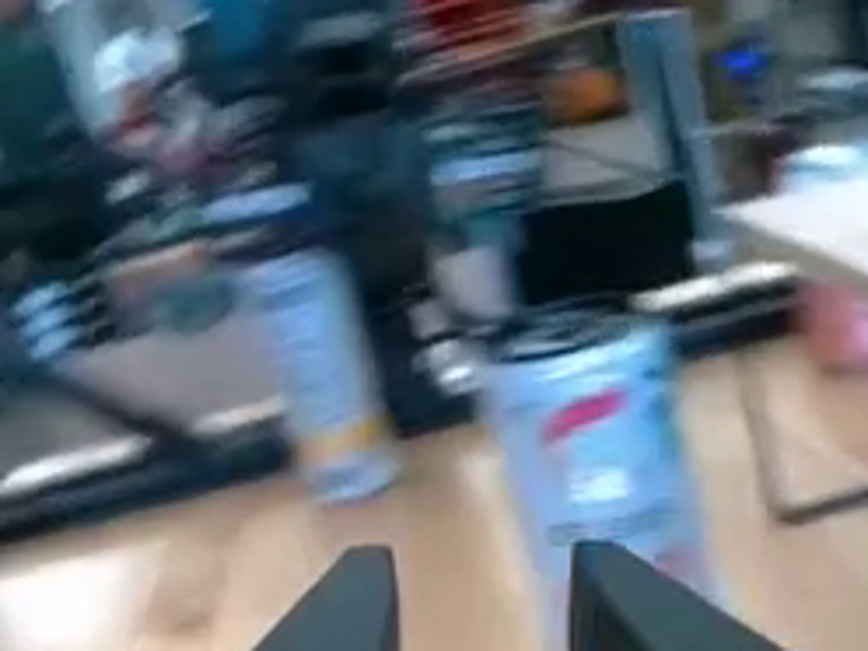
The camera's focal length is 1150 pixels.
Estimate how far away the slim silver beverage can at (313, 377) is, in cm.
67.7
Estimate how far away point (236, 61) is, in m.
0.605
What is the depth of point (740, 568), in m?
0.485
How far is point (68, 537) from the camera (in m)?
0.762
